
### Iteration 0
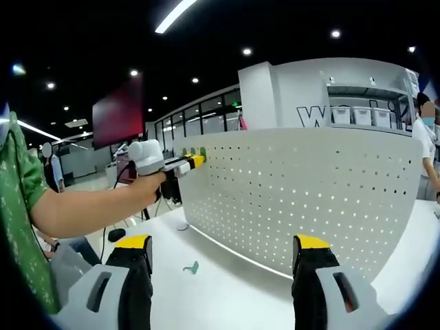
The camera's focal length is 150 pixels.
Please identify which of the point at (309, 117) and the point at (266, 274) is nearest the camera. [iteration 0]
point at (266, 274)

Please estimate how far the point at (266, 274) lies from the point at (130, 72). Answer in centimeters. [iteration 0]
376.9


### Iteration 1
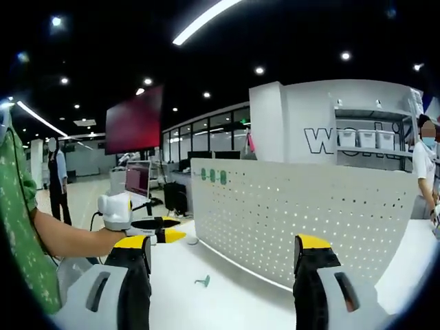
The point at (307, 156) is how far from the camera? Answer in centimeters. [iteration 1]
233.8

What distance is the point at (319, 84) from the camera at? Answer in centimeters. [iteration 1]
193.0

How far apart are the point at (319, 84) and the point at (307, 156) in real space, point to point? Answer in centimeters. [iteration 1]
145.9

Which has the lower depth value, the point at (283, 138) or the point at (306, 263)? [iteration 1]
point at (306, 263)

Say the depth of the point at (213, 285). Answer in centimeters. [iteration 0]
29.4

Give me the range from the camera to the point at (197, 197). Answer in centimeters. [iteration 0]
48.7

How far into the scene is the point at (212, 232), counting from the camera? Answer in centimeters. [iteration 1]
51.8

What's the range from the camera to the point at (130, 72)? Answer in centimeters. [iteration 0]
219.3

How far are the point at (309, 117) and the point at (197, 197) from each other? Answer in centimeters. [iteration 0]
250.9

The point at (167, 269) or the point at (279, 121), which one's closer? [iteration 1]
point at (167, 269)

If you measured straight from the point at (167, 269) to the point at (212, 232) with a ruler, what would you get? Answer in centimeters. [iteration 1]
22.8

